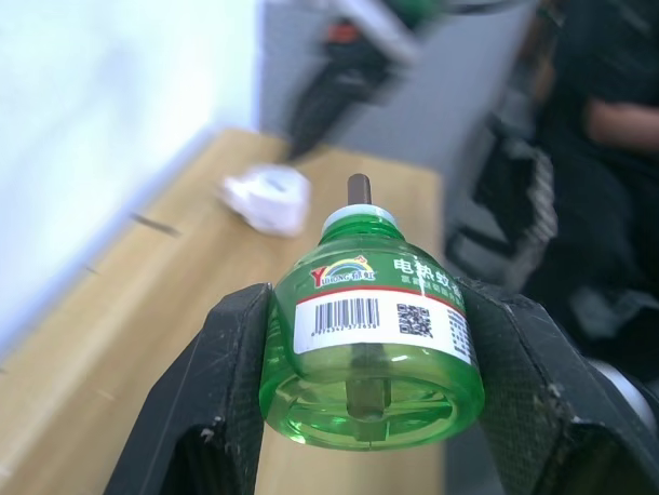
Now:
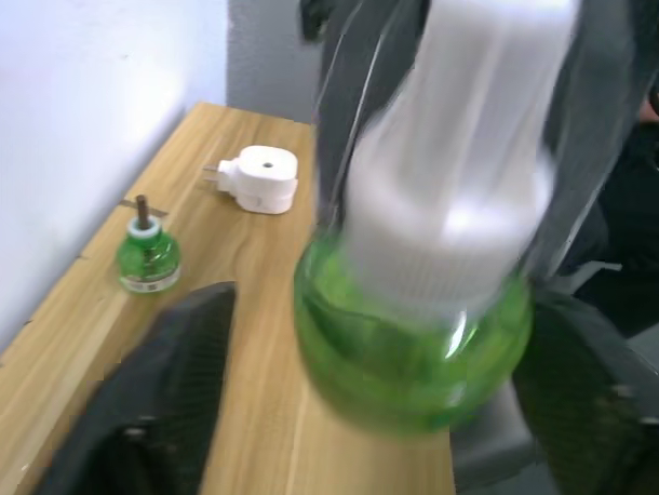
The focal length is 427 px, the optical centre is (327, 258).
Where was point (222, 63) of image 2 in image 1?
[252, 92]
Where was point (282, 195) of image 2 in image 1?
[292, 218]
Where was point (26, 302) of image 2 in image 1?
[40, 309]
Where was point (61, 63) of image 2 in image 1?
[88, 91]
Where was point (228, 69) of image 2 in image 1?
[259, 98]
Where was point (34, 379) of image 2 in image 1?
[36, 383]
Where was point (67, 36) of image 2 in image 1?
[96, 67]
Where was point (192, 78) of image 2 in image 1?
[220, 106]
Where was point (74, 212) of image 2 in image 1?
[92, 227]
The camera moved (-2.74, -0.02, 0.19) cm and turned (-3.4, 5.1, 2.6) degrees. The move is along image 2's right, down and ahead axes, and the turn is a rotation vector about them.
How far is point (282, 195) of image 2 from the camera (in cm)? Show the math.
Match in image 1: (292, 218)
Lens distortion: small
Corrected for the turn = (292, 218) rotated by (3.4, -5.1, -2.6) degrees = (251, 194)
Parallax in x = 251 − 282 = -31 px
Pixels from centre = 251 − 327 = -76 px
Depth = (focal length × move right − pixels from centre × move ahead) ÷ parallax = (427 × (-2.74) − (-76) × 0.19) ÷ (-31) = (-1169.98 − (-14.44)) ÷ (-31) = -1155.54 ÷ (-31) = 37.3 cm
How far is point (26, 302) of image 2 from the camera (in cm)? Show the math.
Match in image 1: (40, 309)
Lens distortion: small
Corrected for the turn = (40, 309) rotated by (3.4, -5.1, -2.6) degrees = (-14, 301)
Parallax in x = -14 − 26 = -40 px
Pixels from centre = -14 − 327 = -341 px
Depth = (focal length × move right − pixels from centre × move ahead) ÷ parallax = (427 × (-2.74) − (-341) × 0.19) ÷ (-40) = (-1169.98 − (-64.79)) ÷ (-40) = -1105.19 ÷ (-40) = 27.6 cm
